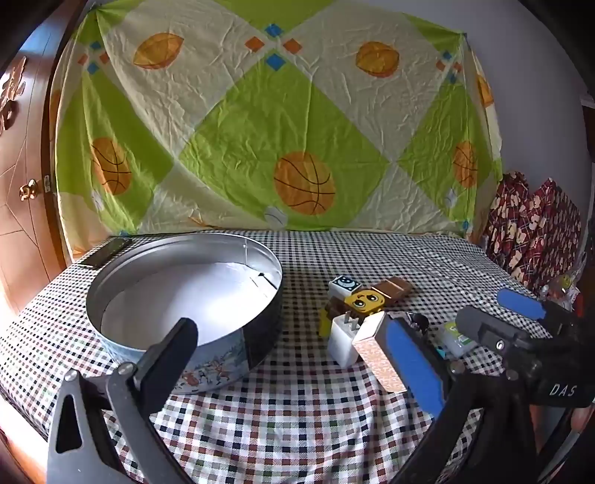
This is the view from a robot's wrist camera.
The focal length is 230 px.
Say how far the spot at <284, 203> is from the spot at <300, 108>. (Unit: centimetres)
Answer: About 23.8cm.
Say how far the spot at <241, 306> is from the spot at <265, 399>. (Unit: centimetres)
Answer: About 14.4cm.
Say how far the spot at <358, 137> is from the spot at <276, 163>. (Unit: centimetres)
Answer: About 21.7cm.
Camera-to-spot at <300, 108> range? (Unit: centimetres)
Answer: About 44.9cm.
